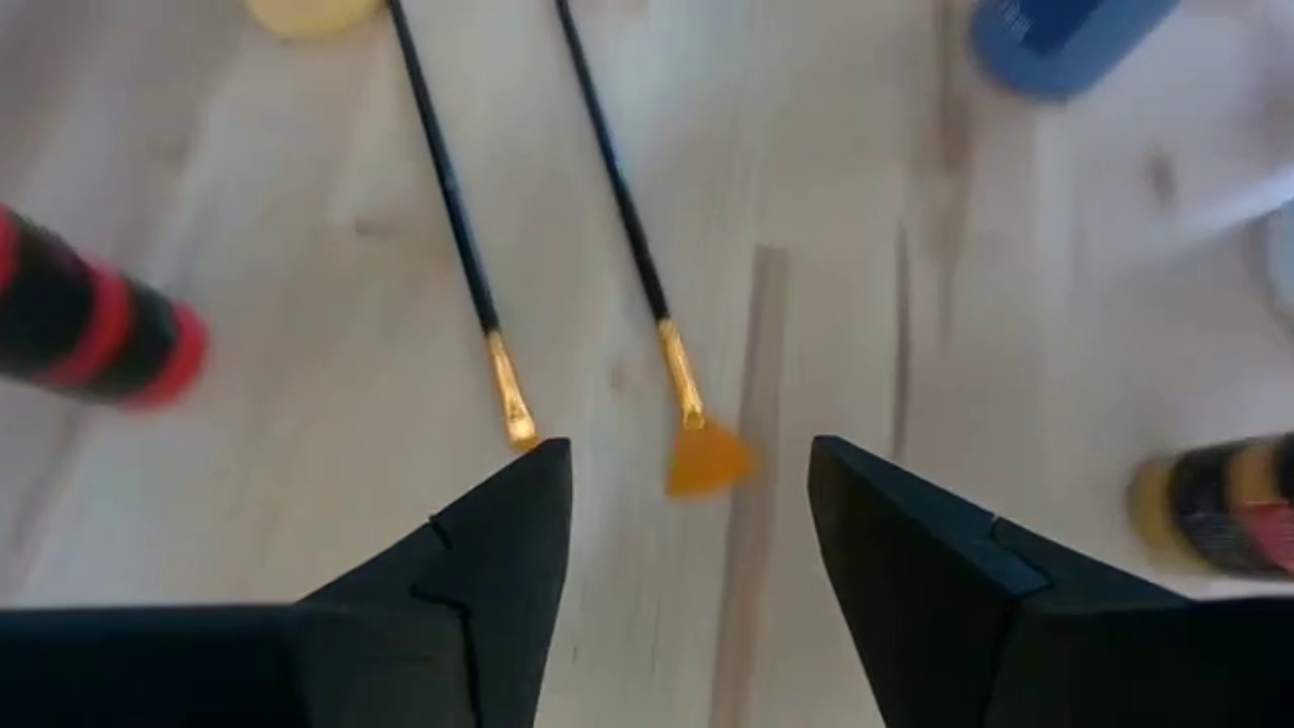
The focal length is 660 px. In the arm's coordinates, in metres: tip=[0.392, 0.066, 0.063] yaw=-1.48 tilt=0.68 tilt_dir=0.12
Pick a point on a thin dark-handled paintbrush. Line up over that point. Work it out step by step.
Thin dark-handled paintbrush: pixel (522, 431)
Going straight down, the gripper lands at: (691, 513)
Gap right in the picture ≈ -0.046 m
Gap up in the picture ≈ 0.021 m
Picture right, in the arm's axes = (cos(yaw), sin(yaw)) = (cos(-1.48), sin(-1.48)) = (0.091, -0.996)
Picture up, in the arm's axes = (-sin(yaw), cos(yaw)) = (0.996, 0.091)
Move = gap right * picture right + gap up * picture up = -0.046 * (0.091, -0.996) + 0.021 * (0.996, 0.091) = (0.017, 0.048) m
New position = tip + move = (0.392, 0.066) + (0.017, 0.048) = (0.409, 0.114) m
Length of the move = sqrt(0.017^2 + 0.048^2) = 0.051 m
Lined up before the move (within 0.02 m)? 0.051 >= 0.02, so no
